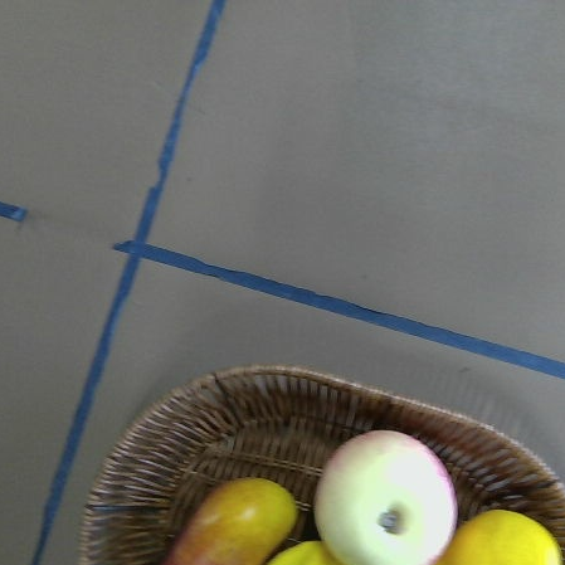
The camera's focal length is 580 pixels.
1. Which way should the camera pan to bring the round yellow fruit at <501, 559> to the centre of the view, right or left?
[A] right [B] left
[A] right
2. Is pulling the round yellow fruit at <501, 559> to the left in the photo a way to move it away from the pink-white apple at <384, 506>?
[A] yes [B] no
[B] no
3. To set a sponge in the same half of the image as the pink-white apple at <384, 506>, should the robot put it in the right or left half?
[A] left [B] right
[B] right
